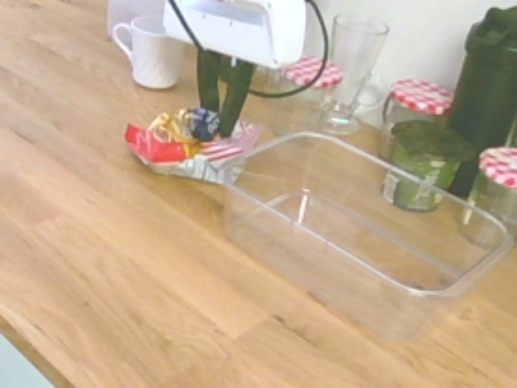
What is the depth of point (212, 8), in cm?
81.0
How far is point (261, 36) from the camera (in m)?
0.758
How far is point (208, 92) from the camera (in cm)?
86.4
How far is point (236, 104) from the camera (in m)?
0.835
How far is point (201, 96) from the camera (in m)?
0.869
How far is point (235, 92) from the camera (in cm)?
82.3
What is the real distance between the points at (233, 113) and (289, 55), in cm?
10.8
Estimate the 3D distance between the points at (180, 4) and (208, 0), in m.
0.048
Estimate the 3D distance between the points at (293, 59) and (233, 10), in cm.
8.8
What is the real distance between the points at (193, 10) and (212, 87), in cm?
9.0
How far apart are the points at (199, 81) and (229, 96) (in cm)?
5.5
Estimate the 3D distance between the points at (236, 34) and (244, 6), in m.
0.030
